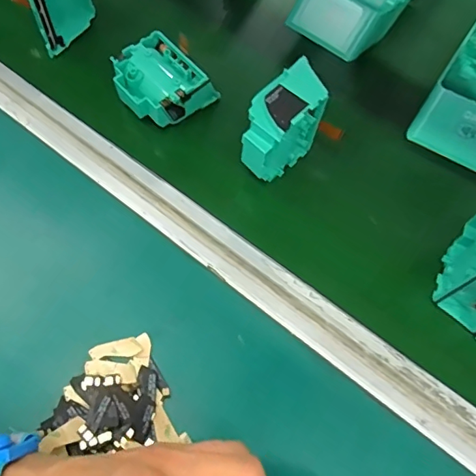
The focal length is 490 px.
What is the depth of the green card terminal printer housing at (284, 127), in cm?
40.3
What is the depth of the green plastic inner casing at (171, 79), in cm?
44.9
